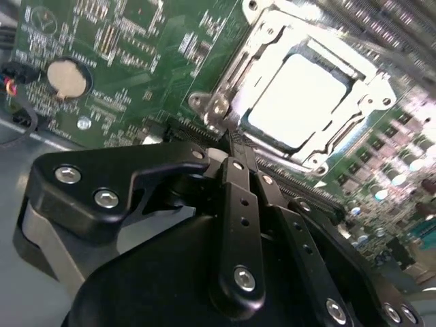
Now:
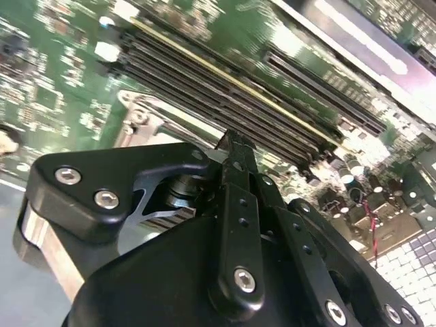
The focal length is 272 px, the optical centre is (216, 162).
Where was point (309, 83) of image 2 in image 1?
out of view
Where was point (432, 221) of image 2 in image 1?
out of view
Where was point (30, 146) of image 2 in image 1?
[100, 91]
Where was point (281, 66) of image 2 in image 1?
out of view
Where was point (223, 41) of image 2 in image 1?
out of view
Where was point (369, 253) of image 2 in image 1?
out of view
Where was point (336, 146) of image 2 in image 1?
out of view
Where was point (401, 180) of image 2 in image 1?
out of view
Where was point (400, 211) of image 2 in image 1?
out of view
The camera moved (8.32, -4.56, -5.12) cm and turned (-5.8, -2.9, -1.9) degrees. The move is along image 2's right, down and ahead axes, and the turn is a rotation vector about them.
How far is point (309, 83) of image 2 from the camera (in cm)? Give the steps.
In image 1: out of view, so can't triangulate
Estimated depth ≈ 15.0 cm
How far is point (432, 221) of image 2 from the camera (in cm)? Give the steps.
In image 1: out of view, so can't triangulate
Estimated depth ≈ 17.9 cm
